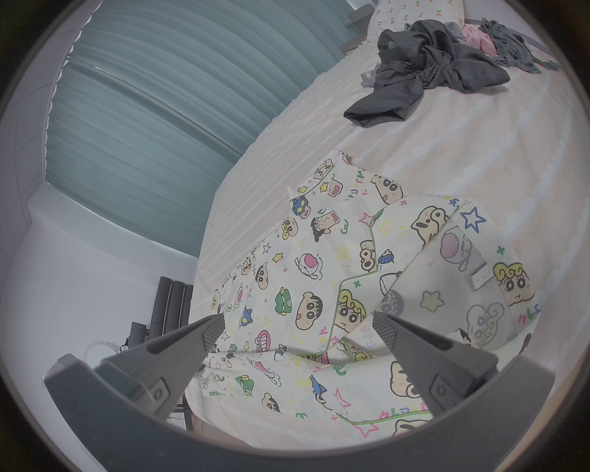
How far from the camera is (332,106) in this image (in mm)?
414

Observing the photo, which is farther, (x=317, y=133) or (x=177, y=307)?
(x=177, y=307)

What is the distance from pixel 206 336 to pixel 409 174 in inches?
10.51

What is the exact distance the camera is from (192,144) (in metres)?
1.127

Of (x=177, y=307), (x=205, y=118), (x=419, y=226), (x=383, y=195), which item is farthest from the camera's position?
(x=177, y=307)

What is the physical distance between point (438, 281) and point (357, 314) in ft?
0.297

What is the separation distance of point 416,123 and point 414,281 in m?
0.255

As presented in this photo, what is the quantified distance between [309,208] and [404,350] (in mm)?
258

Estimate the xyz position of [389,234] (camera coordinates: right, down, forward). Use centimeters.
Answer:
(10.9, -0.2, 16.6)

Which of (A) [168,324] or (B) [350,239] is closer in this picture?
(B) [350,239]

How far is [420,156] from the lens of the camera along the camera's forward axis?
0.172 meters

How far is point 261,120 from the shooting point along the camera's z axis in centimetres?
113.3

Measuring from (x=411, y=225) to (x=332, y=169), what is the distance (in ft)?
0.634

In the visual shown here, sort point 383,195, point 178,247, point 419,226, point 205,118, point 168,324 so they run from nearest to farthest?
point 419,226 < point 383,195 < point 205,118 < point 168,324 < point 178,247

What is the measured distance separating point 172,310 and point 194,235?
3.241 feet

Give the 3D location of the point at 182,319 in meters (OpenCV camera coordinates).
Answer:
(-1.326, 0.973, 1.494)

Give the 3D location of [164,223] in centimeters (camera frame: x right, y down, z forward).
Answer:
(-161.8, -16.4, 163.4)

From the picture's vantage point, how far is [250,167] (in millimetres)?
753

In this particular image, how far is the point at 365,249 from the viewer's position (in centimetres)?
18.5

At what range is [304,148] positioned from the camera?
0.427 metres

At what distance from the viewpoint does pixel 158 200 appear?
141.4 centimetres

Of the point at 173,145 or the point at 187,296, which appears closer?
the point at 173,145

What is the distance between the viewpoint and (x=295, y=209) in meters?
0.312
